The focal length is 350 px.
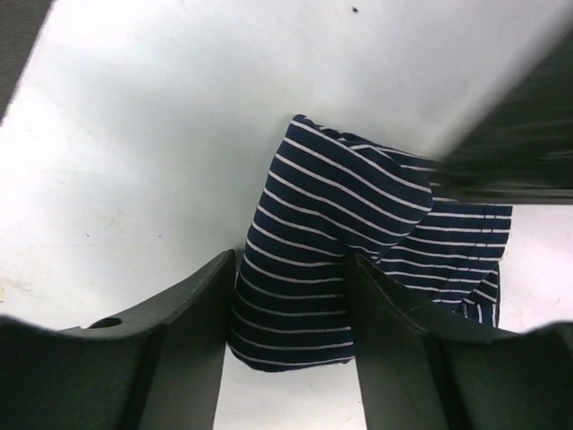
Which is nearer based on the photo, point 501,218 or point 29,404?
point 29,404

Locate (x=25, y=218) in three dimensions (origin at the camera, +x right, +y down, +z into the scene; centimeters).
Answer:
(-9.2, 0.0, 12.0)

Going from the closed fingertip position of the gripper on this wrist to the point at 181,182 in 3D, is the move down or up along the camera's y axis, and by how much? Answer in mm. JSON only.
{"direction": "up", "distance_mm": 30}

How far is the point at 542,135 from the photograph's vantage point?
77 mm

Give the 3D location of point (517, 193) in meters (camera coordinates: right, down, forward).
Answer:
(0.056, -0.006, 0.085)

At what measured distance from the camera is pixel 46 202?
4.75 inches

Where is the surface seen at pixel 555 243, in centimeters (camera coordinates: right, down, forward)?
(17.5, 1.7, 22.9)

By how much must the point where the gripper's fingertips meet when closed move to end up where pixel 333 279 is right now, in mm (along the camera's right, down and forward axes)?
(18, 7, -14)

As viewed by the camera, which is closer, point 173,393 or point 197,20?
point 173,393

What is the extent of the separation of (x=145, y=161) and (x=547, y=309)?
0.289 m

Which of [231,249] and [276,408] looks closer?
[231,249]

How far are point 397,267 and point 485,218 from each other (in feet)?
0.155

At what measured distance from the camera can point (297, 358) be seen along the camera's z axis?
13.5 cm

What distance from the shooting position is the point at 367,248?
135 mm

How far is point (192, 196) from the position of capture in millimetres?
138

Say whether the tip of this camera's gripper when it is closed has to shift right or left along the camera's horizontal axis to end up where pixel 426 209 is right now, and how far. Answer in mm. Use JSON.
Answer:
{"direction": "right", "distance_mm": 53}

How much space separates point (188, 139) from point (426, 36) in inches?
4.23

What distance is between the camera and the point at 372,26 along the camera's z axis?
0.137 m

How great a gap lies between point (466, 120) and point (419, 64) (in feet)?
0.131

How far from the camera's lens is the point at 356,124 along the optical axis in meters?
0.150

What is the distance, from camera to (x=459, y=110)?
6.49 inches

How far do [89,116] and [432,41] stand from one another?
138mm

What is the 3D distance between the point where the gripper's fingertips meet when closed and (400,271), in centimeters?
4.9

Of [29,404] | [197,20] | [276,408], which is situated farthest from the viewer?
[276,408]

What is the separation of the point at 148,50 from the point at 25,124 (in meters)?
0.046

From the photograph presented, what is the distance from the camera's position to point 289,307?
0.133m

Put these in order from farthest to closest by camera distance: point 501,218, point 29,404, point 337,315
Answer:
point 501,218 → point 337,315 → point 29,404
